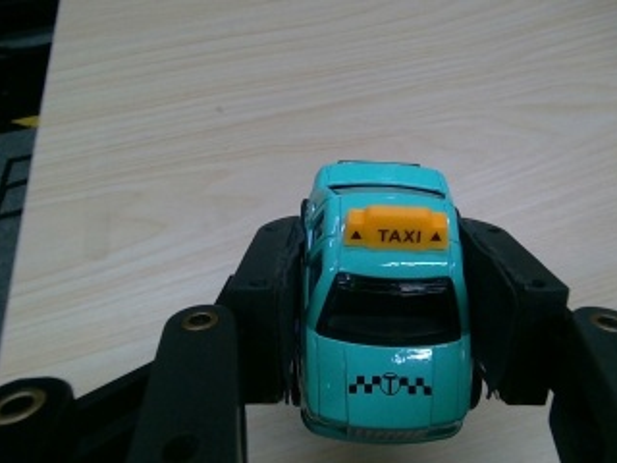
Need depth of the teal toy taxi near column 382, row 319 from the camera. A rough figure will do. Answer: approx. 0.08 meters
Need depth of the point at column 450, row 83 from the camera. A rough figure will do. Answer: approx. 0.22 meters
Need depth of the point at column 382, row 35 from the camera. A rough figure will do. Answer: approx. 0.25 meters
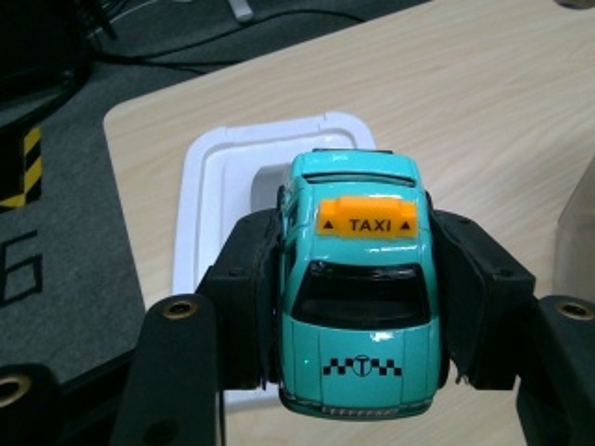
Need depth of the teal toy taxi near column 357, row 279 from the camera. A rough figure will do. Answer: approx. 0.09 meters
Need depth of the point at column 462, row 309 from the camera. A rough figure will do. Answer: approx. 0.08 meters
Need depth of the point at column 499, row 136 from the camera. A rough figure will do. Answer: approx. 0.35 meters
